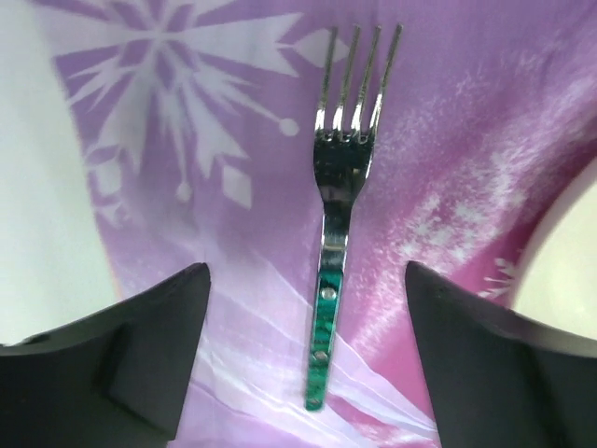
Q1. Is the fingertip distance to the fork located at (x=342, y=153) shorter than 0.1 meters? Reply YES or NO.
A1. YES

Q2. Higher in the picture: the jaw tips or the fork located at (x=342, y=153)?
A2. the fork located at (x=342, y=153)

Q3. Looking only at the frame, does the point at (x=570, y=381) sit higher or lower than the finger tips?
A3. lower

